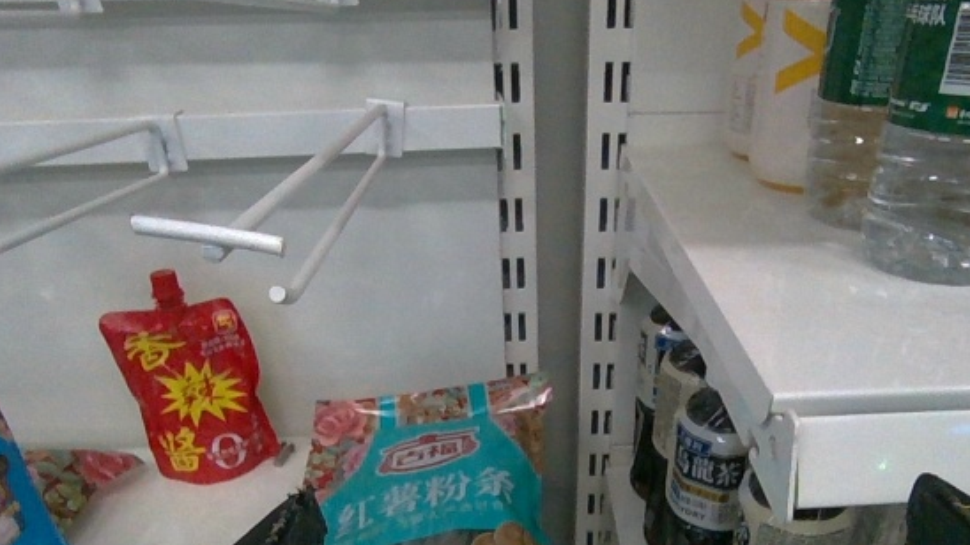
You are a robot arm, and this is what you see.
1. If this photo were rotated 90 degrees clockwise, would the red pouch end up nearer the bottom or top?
top
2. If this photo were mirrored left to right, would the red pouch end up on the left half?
no
